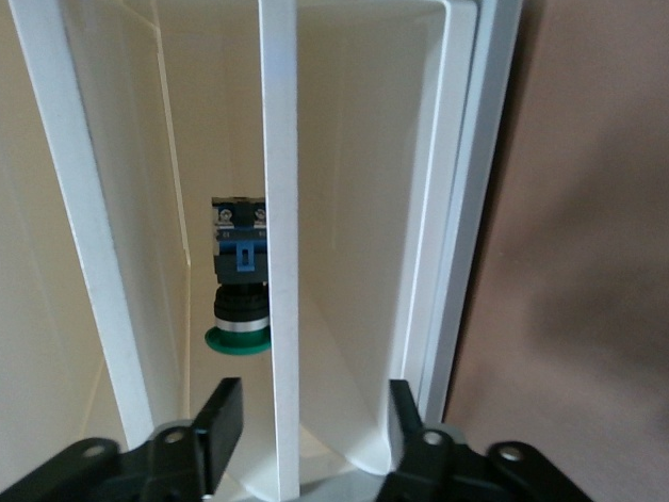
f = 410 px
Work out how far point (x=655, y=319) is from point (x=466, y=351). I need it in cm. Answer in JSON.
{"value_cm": 9.8}

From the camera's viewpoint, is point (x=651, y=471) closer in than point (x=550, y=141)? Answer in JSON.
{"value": true}

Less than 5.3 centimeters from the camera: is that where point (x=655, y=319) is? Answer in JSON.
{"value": false}

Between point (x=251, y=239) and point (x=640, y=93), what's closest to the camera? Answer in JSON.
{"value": "point (x=640, y=93)"}

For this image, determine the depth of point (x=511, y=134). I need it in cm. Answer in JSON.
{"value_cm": 16.4}

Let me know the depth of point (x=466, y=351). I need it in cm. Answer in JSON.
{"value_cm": 20.5}

